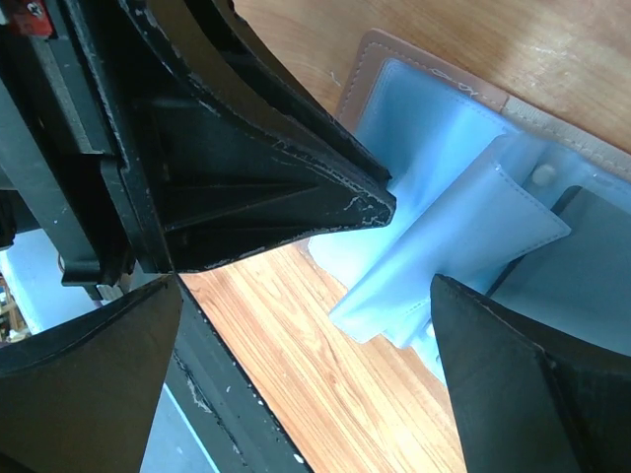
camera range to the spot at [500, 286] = 14.7 cm.
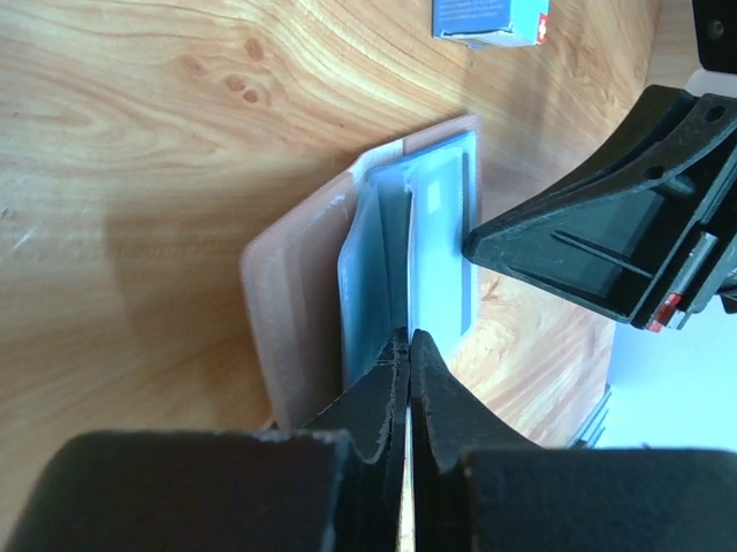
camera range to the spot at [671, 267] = 19.9 cm.
